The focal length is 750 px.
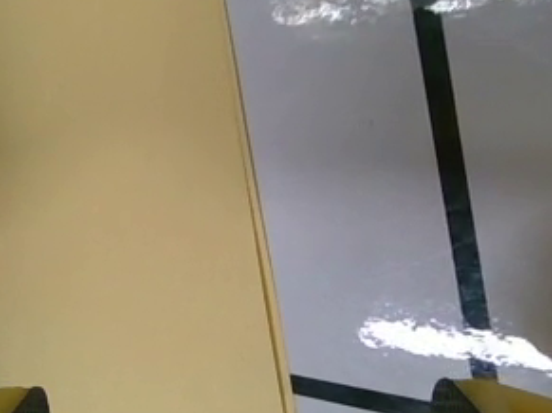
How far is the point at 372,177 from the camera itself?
111mm

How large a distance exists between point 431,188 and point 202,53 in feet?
0.144

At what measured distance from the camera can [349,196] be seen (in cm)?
11.5

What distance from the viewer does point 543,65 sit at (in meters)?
0.091

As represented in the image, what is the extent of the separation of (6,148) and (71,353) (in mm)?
51

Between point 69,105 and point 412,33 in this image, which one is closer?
point 412,33

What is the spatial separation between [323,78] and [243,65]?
0.049ft

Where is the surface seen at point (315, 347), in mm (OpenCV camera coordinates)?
(6, 24, 129)

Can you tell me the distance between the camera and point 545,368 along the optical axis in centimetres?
10.5

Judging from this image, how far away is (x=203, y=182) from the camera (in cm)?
13.2

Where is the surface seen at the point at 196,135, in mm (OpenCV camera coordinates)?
(-14, -12, 130)

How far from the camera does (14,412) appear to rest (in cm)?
8.2

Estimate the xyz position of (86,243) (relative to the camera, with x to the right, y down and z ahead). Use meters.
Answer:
(-0.041, 0.008, 0.159)

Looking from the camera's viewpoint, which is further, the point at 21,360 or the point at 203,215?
the point at 21,360

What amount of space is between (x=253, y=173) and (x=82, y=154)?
0.145 feet

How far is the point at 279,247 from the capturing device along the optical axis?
12.7cm

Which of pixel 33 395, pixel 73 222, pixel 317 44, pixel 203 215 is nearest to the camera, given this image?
pixel 33 395

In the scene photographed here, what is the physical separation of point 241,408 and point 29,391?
0.065 meters

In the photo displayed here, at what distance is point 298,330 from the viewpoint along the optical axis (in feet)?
0.428

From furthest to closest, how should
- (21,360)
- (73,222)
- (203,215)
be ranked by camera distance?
(21,360) > (73,222) > (203,215)

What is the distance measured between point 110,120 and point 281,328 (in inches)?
1.99

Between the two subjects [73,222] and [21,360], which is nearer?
[73,222]

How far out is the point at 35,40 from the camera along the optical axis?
14.7cm
